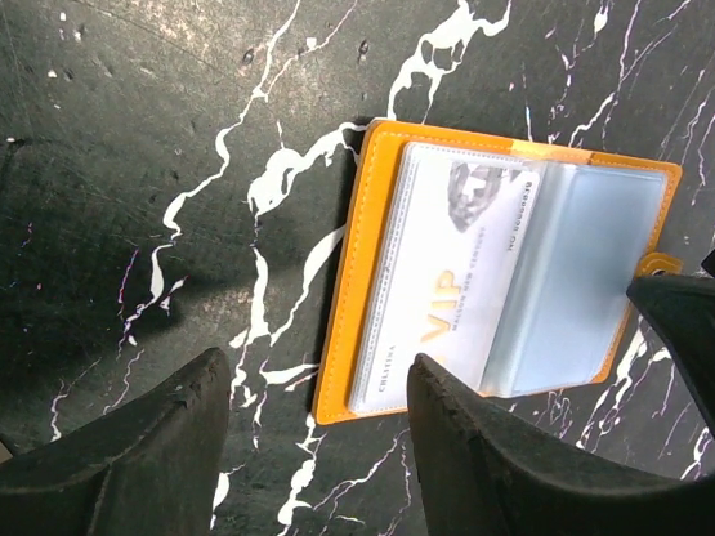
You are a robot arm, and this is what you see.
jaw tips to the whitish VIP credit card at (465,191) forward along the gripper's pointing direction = 2 in.
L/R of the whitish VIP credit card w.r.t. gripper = Right.
